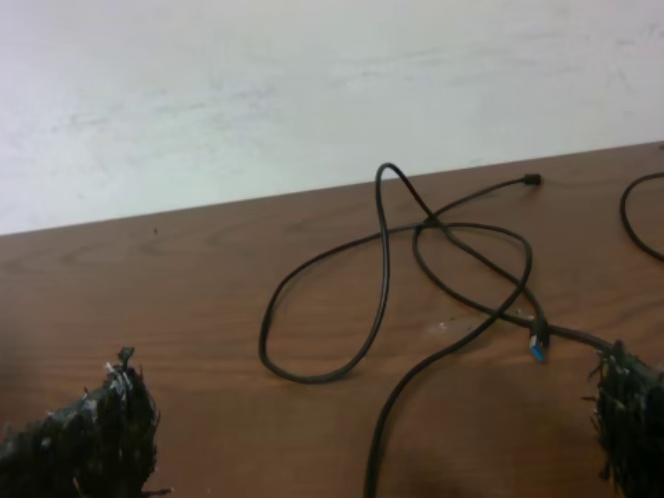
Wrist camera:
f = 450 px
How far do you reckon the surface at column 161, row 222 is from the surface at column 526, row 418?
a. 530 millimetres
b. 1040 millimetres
a
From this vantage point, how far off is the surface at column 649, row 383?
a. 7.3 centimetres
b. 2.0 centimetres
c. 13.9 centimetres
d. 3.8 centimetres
a
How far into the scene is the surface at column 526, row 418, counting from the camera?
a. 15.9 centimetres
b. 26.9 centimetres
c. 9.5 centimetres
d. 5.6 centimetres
b
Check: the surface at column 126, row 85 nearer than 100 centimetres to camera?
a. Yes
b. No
a
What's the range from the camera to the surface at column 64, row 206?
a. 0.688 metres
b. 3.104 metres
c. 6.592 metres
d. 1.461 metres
a
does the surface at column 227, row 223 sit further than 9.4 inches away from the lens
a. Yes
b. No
a
